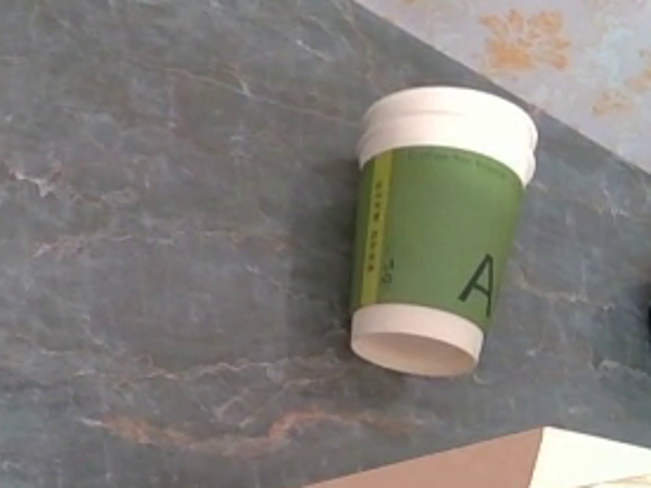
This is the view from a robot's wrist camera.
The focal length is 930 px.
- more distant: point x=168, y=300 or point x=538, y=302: Point x=538, y=302.
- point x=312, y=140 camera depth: 20.9 inches.
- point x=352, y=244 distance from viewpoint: 20.3 inches.
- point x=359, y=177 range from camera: 19.7 inches.
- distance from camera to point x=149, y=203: 18.2 inches.
